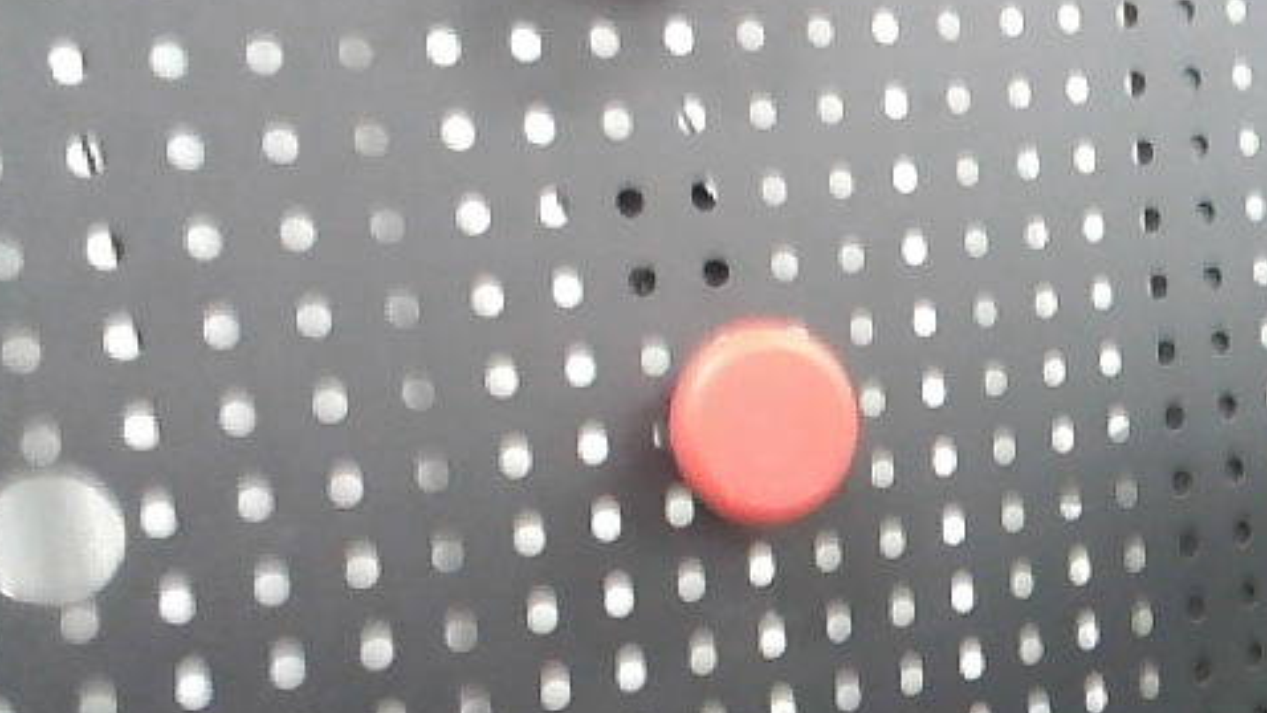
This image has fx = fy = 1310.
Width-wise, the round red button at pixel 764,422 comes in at 3.9 cm.
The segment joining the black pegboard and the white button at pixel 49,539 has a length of 24.2 cm.
